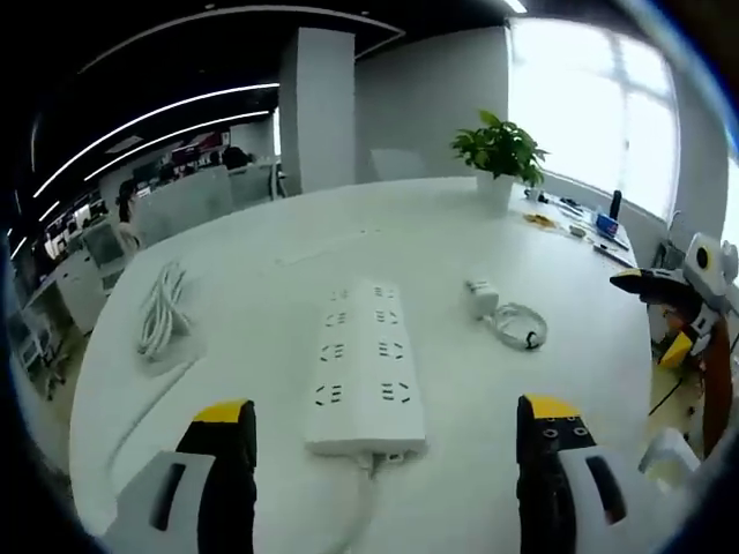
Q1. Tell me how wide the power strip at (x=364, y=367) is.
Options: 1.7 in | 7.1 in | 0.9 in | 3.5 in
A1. 3.5 in

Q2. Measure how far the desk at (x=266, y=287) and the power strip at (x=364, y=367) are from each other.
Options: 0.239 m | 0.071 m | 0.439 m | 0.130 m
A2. 0.239 m

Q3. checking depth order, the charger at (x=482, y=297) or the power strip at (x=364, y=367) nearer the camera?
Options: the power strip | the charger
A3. the power strip

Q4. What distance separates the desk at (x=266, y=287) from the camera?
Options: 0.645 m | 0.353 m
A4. 0.353 m

